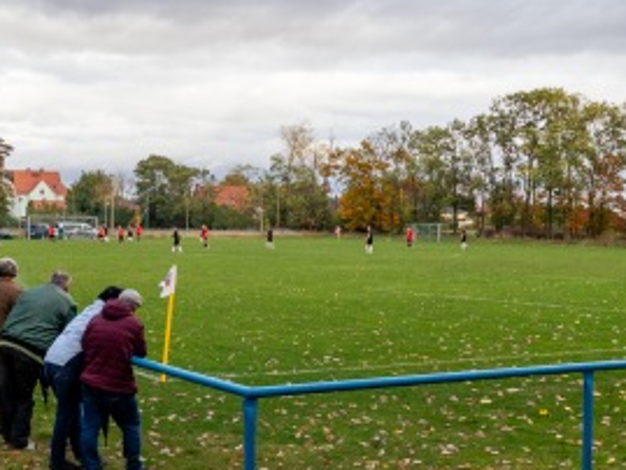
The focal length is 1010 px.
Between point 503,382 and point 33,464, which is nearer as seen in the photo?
point 33,464

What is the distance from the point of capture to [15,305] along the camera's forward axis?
34.5 feet

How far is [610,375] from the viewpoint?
47.8ft

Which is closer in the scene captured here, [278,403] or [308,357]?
[278,403]

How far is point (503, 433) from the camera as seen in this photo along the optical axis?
37.7 feet

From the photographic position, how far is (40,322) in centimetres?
1025

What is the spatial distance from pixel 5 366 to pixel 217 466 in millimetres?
2568

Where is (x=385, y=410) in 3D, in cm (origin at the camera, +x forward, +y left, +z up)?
(1240, -88, -216)

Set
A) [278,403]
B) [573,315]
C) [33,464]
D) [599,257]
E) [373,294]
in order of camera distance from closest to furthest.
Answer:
[33,464], [278,403], [573,315], [373,294], [599,257]

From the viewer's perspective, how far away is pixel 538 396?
13470 mm

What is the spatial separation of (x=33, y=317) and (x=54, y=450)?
1.44 m

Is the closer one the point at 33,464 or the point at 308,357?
the point at 33,464

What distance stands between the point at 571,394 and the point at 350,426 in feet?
11.5

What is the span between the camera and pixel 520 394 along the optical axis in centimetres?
1365

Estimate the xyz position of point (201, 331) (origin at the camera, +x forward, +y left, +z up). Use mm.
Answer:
(20235, 2265, -1958)

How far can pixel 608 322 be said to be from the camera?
73.4ft

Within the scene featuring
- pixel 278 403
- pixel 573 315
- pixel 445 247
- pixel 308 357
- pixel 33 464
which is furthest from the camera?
pixel 445 247

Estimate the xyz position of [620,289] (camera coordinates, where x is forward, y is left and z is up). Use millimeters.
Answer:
(31386, -9270, -1685)

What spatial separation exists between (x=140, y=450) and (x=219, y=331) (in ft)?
34.0

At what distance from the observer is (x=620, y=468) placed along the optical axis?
10.0 meters

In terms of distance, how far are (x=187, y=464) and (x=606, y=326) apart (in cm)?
1365

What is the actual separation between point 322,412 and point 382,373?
3.51 meters

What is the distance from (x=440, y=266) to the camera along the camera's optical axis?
146 feet
